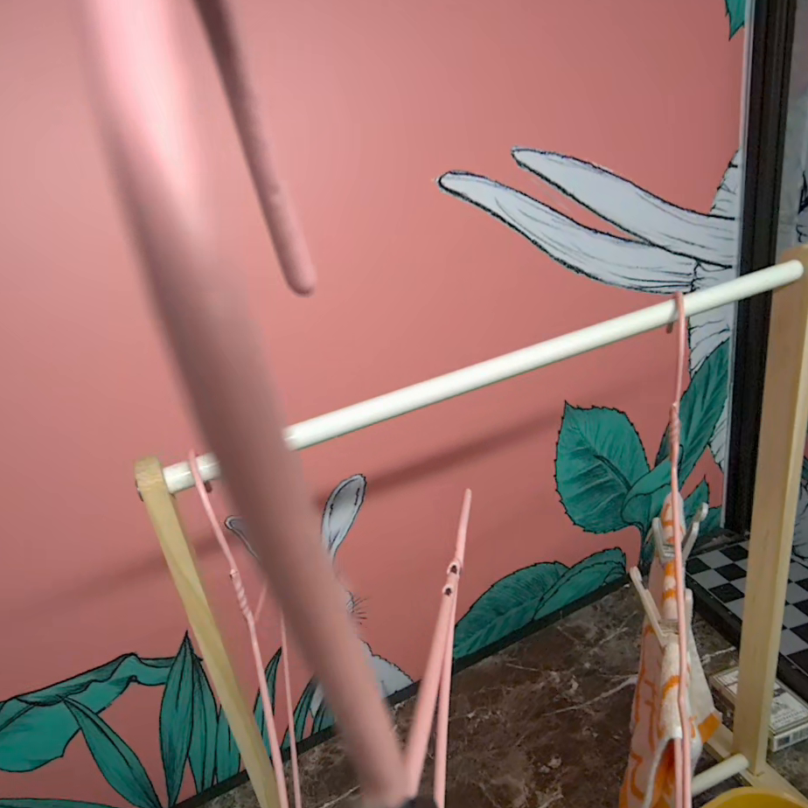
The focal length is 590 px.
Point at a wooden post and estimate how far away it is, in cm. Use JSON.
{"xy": [793, 330], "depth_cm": 39.9}
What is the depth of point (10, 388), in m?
0.517
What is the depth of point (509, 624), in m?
0.849
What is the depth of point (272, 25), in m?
0.523
